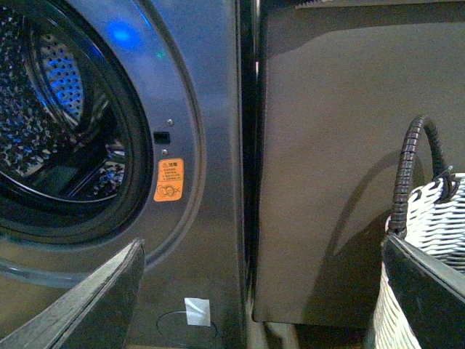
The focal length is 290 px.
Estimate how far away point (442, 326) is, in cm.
7.5
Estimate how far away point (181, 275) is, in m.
0.435
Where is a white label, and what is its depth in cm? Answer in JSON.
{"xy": [197, 308], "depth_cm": 47.4}
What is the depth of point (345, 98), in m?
0.301
